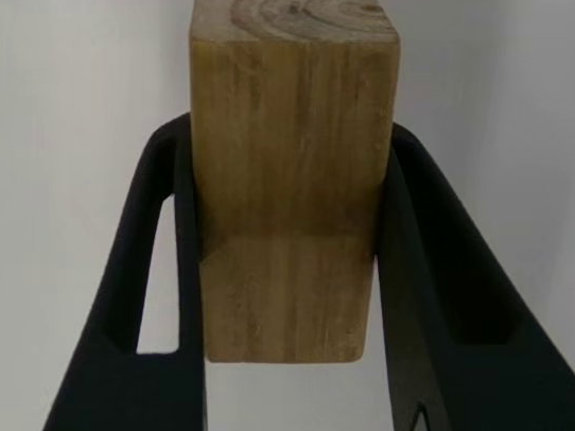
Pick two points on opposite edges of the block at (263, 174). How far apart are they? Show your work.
Real span: about 3.0 cm
Edge pixels: (194, 174), (384, 174)
Span in the image = 384 - 194 = 190 px
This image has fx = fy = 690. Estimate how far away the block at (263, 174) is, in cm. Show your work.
Distance = focal length * real span / span in the image = 690 * 3.0 / 190 = 10.9 cm
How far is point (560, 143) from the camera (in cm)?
18.4
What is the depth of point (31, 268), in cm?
20.7
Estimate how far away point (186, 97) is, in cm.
18.4
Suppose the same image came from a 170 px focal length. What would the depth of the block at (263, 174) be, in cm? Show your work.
Distance = focal length * real span / span in the image = 170 * 3.0 / 190 = 2.7 cm
